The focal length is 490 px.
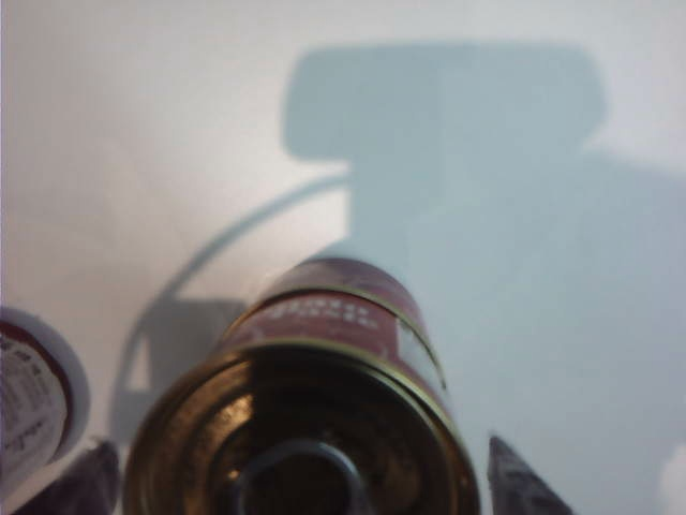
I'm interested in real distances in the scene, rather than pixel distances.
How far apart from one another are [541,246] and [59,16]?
146 mm

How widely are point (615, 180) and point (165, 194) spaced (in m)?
0.125

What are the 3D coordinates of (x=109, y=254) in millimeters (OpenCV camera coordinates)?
(-71, 0, 145)

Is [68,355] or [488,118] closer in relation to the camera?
[488,118]

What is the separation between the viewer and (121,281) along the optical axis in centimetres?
14.7

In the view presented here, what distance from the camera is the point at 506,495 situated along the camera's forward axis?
0.081 m

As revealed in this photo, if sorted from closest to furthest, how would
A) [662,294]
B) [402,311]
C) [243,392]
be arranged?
1. [243,392]
2. [402,311]
3. [662,294]

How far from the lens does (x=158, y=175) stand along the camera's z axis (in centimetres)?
13.9

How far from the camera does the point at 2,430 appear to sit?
12.3 centimetres

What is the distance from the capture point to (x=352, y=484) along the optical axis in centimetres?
7.5

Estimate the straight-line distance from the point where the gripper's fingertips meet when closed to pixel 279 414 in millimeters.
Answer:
25

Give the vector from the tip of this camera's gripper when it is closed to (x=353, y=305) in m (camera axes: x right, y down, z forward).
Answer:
(0.010, -0.027, 0.001)

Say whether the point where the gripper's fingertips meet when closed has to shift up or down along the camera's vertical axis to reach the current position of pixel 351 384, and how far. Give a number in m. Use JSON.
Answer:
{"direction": "up", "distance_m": 0.018}

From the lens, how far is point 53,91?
5.37 inches

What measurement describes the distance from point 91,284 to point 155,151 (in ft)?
0.149

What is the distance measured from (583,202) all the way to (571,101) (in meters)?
0.027

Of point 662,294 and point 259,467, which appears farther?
point 662,294

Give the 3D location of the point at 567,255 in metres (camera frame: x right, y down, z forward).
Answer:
(0.061, 0.000, 0.137)

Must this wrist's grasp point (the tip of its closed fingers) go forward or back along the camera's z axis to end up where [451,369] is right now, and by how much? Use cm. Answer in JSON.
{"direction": "forward", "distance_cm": 5.0}

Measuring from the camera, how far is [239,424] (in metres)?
0.075

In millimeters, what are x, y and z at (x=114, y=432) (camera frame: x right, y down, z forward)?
(-75, 57, 157)

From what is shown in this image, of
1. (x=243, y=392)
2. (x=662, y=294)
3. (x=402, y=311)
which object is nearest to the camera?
(x=243, y=392)

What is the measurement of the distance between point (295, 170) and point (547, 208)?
0.070 metres

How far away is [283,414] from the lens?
0.244ft

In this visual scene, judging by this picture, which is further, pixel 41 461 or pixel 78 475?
pixel 41 461

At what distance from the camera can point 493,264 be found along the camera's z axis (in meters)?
0.138

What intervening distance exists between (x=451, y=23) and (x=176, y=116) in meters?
0.078
